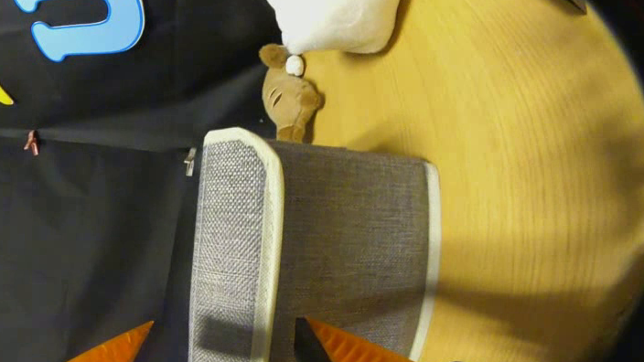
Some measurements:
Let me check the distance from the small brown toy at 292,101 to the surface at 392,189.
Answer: 314 mm
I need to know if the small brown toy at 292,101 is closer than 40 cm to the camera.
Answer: no
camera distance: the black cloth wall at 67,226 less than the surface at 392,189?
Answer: no
